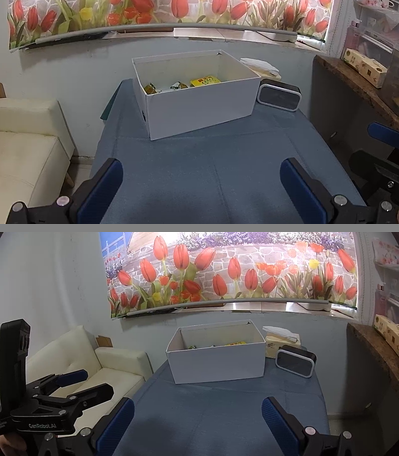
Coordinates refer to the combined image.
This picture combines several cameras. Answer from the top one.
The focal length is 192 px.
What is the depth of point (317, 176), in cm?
35.1
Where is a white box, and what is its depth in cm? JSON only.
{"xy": [197, 103], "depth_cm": 41.1}
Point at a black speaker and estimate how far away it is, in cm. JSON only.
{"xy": [279, 95], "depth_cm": 54.8}
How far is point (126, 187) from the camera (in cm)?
30.4
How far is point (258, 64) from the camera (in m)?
0.567
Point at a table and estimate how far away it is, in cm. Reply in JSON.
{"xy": [206, 200], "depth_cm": 30.6}
